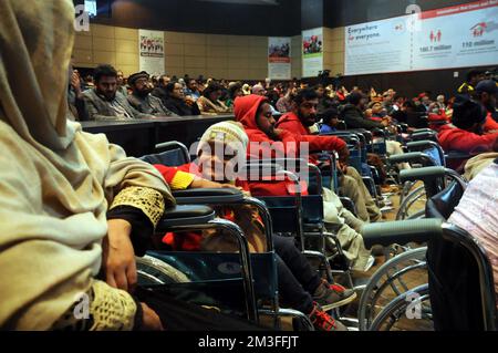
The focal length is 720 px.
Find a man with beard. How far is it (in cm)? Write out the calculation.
Location: (293, 147)
Endpoints: (240, 99), (371, 265)
Span in the image = sqrt((371 - 240)**2 + (265 - 99)**2) = 211 px
True span ~ 112.8 cm
Distance from the camera = focal length * true span / span in the image = 720 * 112.8 / 211 = 384.9 cm
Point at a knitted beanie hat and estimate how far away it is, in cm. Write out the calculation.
Location: (226, 135)
Endpoints: (203, 134), (248, 137)
Span in the image = sqrt((248 - 203)**2 + (137 - 134)**2) = 45 px
True span ~ 20.2 cm
Distance from the camera = focal length * true span / span in the image = 720 * 20.2 / 45 = 323.2 cm
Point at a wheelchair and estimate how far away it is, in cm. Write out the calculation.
Location: (217, 266)
Endpoints: (144, 157), (275, 328)
Span in the image = sqrt((275 - 144)**2 + (328 - 157)**2) = 215 px
True span ~ 75.3 cm
Distance from the camera = focal length * true span / span in the image = 720 * 75.3 / 215 = 252.2 cm
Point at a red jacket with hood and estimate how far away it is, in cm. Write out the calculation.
Location: (276, 146)
Endpoints: (235, 102), (304, 194)
Span in the image = sqrt((304 - 235)**2 + (194 - 102)**2) = 115 px
True span ~ 63.2 cm
Distance from the camera = focal length * true span / span in the image = 720 * 63.2 / 115 = 395.7 cm
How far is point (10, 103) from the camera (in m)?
1.94
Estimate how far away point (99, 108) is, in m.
5.16
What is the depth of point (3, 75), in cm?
192.6
